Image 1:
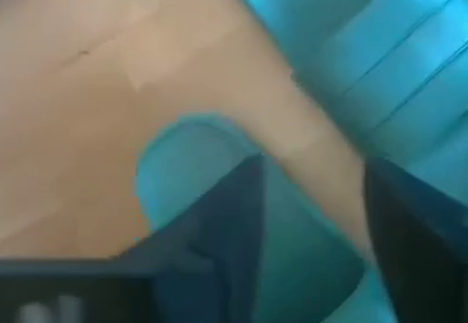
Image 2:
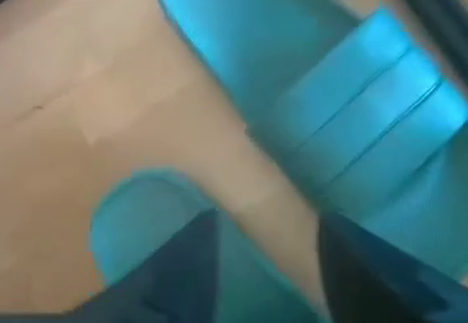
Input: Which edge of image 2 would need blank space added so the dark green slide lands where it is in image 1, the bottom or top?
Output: bottom
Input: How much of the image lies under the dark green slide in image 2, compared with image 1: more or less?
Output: less
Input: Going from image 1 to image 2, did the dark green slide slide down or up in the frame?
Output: down
